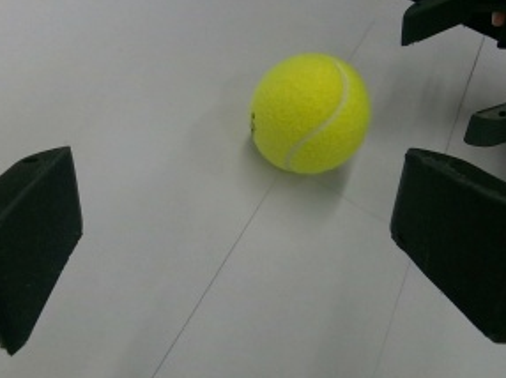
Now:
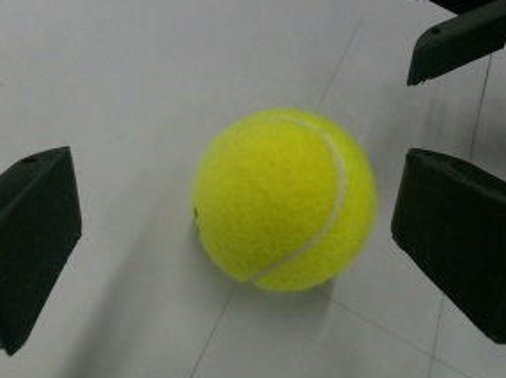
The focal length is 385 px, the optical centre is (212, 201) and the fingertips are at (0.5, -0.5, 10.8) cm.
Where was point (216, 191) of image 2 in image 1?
[268, 95]
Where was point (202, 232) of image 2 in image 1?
[257, 127]
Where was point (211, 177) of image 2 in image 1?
[265, 88]
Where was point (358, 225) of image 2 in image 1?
[357, 116]
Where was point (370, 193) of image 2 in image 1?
[364, 98]
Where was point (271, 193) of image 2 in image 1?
[302, 91]
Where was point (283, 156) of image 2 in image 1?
[310, 72]
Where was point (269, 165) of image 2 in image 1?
[301, 76]
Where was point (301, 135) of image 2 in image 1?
[322, 62]
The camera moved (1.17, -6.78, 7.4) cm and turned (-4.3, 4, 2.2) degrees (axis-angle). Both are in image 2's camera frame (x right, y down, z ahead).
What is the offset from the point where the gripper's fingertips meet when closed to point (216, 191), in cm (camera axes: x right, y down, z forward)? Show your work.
Same point in image 1: (268, 95)
Lens distortion: small
Without the rotation = (268, 95) rotated by (4.3, -4, -2.2) degrees = (237, 63)
Shift in y = 63 - 191 = -128 px
Pixels from centre = 63 - 201 = -138 px
Depth = (focal length · move down - pixels from centre · move ahead) / shift = (385 · (-6.78) - (-138) · 7.4) / (-128) = (-2610.3 - (-1021.2)) / (-128) = -1589.1 / (-128) = 12.4 cm
Right of the camera = (x - centre x) · depth / focal length = (216 - 212) · 12.4 / 385 = 0.1 cm
Down from the camera = (y - centre y) · depth / focal length = (191 - 201) · 12.4 / 385 = -0.3 cm
Offset = (right, down, depth) - fingertips = (0.1, -0.3, 12.4) - (0.5, -0.5, 10.8) = (-0.4, 0.2, 1.6) cm
Is that point where the fingertips would close? no
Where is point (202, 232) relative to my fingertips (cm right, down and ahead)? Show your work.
Same point in image 1: (257, 127)
Lens distortion: small
Without the rotation = (257, 127) rotated by (4.3, -4, -2.2) degrees = (227, 96)
Shift in y = 96 - 232 = -136 px
Pixels from centre = 96 - 201 = -105 px
Depth = (focal length · move down - pixels from centre · move ahead) / shift = (385 · (-6.78) - (-105) · 7.4) / (-136) = (-2610.3 - (-777)) / (-136) = -1833.3 / (-136) = 13.5 cm
Right of the camera = (x - centre x) · depth / focal length = (202 - 212) · 13.5 / 385 = -0.4 cm
Down from the camera = (y - centre y) · depth / focal length = (232 - 201) · 13.5 / 385 = 1.1 cm
Offset = (right, down, depth) - fingertips = (-0.4, 1.1, 13.5) - (0.5, -0.5, 10.8) = (-0.9, 1.6, 2.7) cm
Is that point where the fingertips would close? no
